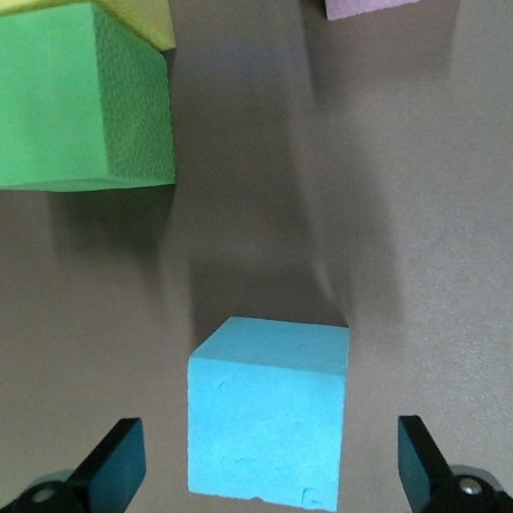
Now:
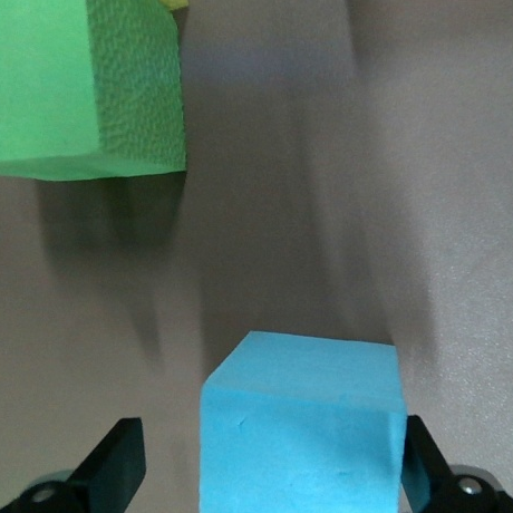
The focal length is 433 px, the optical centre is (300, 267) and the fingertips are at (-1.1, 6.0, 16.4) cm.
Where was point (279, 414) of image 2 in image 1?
[250, 378]
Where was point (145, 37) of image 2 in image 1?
[141, 78]
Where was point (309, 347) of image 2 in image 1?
[276, 328]
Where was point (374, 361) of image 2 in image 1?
[327, 339]
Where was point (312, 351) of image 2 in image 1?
[279, 332]
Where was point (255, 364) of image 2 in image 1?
[233, 341]
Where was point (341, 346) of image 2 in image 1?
[303, 328]
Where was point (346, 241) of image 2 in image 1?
[308, 243]
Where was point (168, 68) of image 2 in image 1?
[160, 100]
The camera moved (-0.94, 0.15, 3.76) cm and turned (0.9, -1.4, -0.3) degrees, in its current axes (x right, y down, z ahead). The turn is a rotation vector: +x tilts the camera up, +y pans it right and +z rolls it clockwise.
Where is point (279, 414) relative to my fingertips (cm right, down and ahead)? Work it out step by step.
Match in image 1: (250, 378)
Lens distortion: small
Corrected for the turn = (250, 378) rotated by (-0.9, 1.4, 0.3) degrees = (260, 385)
Shift in y = 385 - 414 = -29 px
Pixels from centre = 385 - 267 = 118 px
Depth = (focal length * move down - pixels from centre * move ahead) / shift = (433 * 0.15 - 118 * 3.76) / (-29) = (64.95 - 443.68) / (-29) = -378.73 / (-29) = 13.1 cm
Right of the camera = (x - centre x) * depth / focal length = (279 - 300) * 13.1 / 433 = -0.6 cm
Down from the camera = (y - centre y) * depth / focal length = (414 - 267) * 13.1 / 433 = 4.4 cm
From the fingertips = (right, down, depth) - fingertips = (-0.6, 4.4, 13.1) - (-1.1, 6.0, 16.4) = (0.5, -1.6, -3.3) cm
Between the fingers? no
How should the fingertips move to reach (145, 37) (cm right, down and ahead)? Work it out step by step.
Match in image 1: (141, 78)
Lens distortion: small
Corrected for the turn = (141, 78) rotated by (-0.9, 1.4, 0.3) degrees = (155, 87)
Shift in y = 87 - 37 = 50 px
Pixels from centre = 87 - 267 = -180 px
Depth = (focal length * move down - pixels from centre * move ahead) / shift = (433 * 0.15 - (-180) * 3.76) / 50 = (64.95 - (-676.8)) / 50 = 741.75 / 50 = 14.8 cm
Right of the camera = (x - centre x) * depth / focal length = (145 - 300) * 14.8 / 433 = -5.3 cm
Down from the camera = (y - centre y) * depth / focal length = (37 - 267) * 14.8 / 433 = -7.9 cm
From the fingertips = (right, down, depth) - fingertips = (-5.3, -7.9, 14.8) - (-1.1, 6.0, 16.4) = (-4.2, -13.9, -1.6) cm
Between the fingers? no
